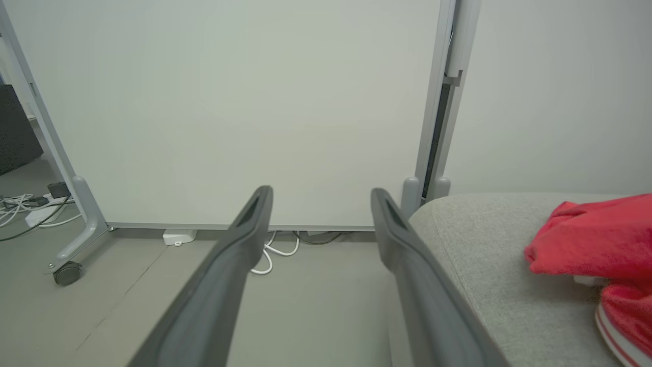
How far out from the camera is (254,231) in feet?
0.267

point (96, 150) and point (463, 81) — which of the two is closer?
point (463, 81)

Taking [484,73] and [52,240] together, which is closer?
[484,73]

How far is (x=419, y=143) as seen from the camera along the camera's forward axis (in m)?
0.618

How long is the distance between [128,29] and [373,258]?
0.828 meters

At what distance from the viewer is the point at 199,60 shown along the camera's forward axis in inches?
21.61

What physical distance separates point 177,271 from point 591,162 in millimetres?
1159

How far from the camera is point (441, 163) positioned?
639 mm

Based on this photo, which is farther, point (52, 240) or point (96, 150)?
point (52, 240)

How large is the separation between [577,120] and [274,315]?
856 millimetres

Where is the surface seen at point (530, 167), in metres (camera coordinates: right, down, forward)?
(0.536, -0.038, 0.628)

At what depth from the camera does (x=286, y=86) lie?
1.865ft

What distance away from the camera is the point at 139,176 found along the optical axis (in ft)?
2.296

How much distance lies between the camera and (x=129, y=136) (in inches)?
25.29

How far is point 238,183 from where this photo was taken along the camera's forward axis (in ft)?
2.281

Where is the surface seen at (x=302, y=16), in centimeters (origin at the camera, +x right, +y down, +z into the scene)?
(-4.2, -33.8, 50.1)

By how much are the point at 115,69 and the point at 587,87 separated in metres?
1.084

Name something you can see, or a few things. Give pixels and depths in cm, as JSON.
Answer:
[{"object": "white partition board", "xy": [229, 102], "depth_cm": 59.0}]
